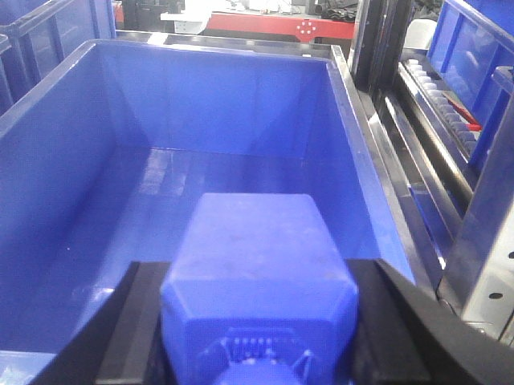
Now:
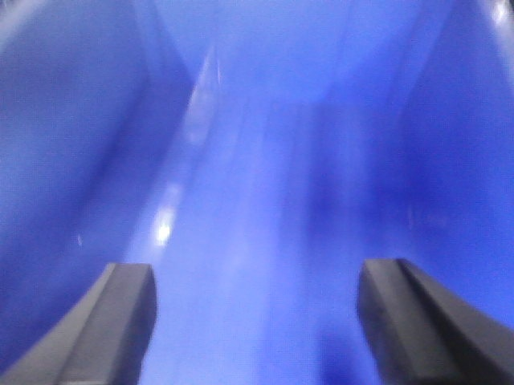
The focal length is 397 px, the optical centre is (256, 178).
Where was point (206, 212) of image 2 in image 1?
[163, 227]
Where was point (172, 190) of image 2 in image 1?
[138, 214]
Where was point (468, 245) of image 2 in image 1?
[330, 217]
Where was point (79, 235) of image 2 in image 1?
[68, 246]
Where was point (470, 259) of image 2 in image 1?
[331, 224]
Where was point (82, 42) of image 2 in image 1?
[76, 112]
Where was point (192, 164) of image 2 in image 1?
[152, 197]
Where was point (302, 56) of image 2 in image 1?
[229, 122]
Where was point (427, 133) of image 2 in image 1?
[313, 165]
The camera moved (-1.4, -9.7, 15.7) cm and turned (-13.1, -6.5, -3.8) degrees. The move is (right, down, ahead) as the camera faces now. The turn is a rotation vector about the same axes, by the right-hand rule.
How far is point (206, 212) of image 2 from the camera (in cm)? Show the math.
Same point in image 1: (163, 227)
Lens distortion: small
With the camera's turn undone = (163, 227) rotated by (13.1, 6.5, 3.8) degrees = (210, 131)
Parallax in y = 131 − 212 = -81 px
Pixels from centre = 131 − 178 = -47 px
Depth = (focal length × move down − pixels from centre × move ahead) / parallax = (397 × (-9.7) − (-47) × 15.7) / (-81) = (-3850.9 − (-737.9)) / (-81) = -3113 / (-81) = 38.4 cm
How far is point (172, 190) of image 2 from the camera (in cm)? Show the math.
Same point in image 1: (138, 214)
Lens distortion: small
With the camera's turn undone = (138, 214) rotated by (13.1, 6.5, 3.8) degrees = (186, 117)
Parallax in y = 117 − 190 = -73 px
Pixels from centre = 117 − 178 = -61 px
Depth = (focal length × move down − pixels from centre × move ahead) / parallax = (397 × (-9.7) − (-61) × 15.7) / (-73) = (-3850.9 − (-957.7)) / (-73) = -2893.2 / (-73) = 39.6 cm
